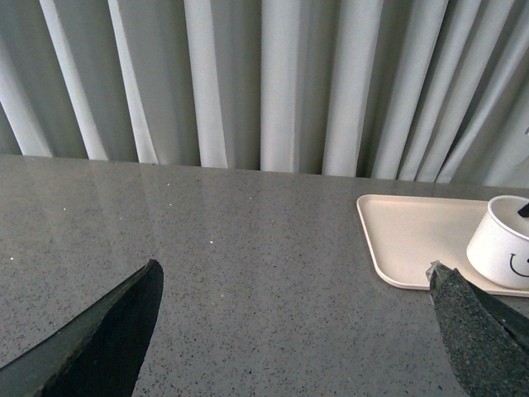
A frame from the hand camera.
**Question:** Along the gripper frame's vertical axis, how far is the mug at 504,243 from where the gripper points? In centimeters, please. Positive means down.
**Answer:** 17.0

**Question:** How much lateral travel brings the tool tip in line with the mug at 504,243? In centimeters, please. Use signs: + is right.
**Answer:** 28.3

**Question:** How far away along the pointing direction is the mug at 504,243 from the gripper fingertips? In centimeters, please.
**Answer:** 24.0

